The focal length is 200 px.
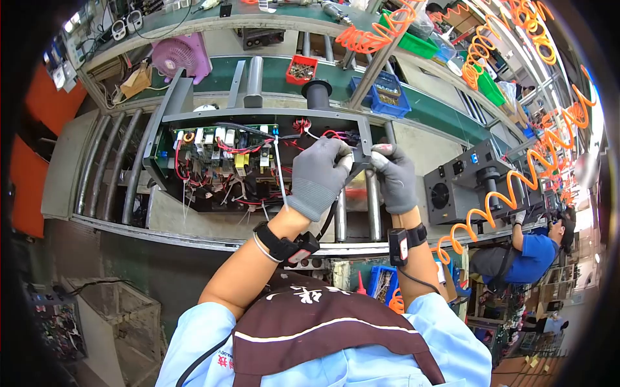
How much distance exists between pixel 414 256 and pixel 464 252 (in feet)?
2.567

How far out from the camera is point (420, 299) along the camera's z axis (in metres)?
0.290

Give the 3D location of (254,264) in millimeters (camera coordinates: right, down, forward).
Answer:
(-84, 96, 274)

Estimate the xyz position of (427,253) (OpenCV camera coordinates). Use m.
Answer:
(0.230, 0.107, 0.332)

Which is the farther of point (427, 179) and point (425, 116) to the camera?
point (425, 116)

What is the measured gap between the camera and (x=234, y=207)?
60.7 centimetres

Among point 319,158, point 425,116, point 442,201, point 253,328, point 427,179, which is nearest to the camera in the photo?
point 253,328

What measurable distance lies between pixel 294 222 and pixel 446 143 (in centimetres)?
120.8

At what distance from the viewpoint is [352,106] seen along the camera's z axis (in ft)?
2.750

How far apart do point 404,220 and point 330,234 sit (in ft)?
1.226

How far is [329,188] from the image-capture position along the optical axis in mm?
266

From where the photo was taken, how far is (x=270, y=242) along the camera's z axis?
268mm

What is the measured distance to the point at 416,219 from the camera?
1.085 feet

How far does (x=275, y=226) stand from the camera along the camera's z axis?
27.1cm

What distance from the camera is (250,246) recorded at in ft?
0.922

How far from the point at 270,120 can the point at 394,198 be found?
249mm

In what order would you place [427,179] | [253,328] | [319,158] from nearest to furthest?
[253,328] → [319,158] → [427,179]

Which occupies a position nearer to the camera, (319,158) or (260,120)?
(319,158)

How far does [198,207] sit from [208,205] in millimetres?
40

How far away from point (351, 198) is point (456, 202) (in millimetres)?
476

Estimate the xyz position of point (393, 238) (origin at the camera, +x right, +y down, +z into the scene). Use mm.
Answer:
(139, 66, 310)

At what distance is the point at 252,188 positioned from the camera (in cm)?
54.3

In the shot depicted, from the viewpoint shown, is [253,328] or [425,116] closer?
[253,328]
